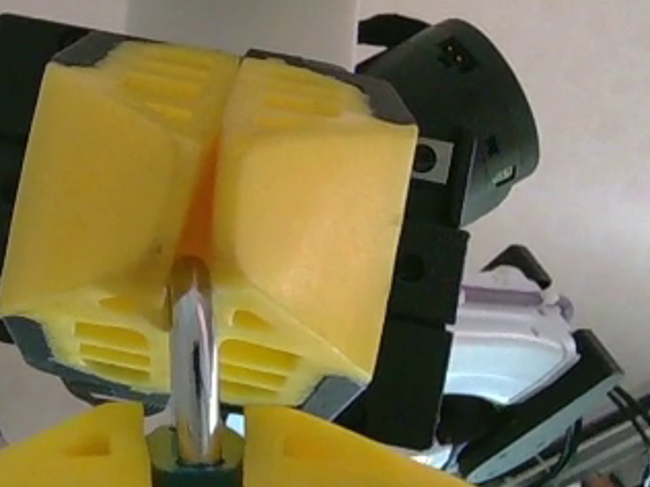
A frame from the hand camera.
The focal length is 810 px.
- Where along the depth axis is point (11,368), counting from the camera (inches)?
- Depth: 29.8 inches.
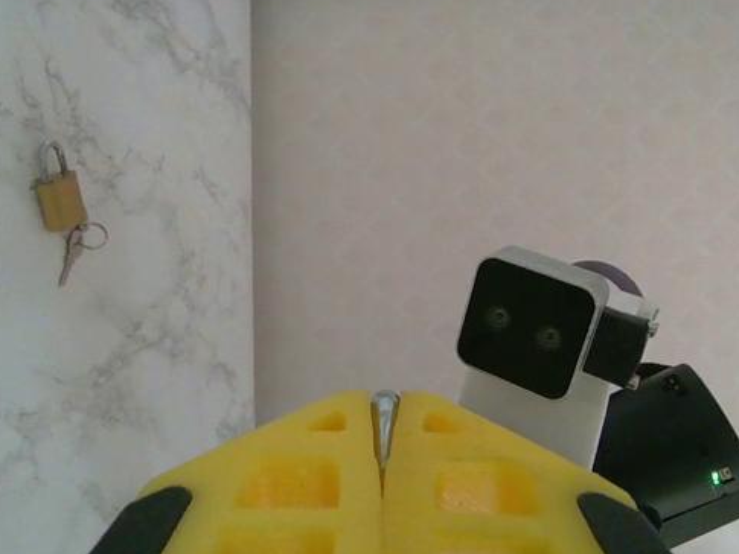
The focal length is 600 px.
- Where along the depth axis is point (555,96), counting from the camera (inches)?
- Depth: 29.2 inches.
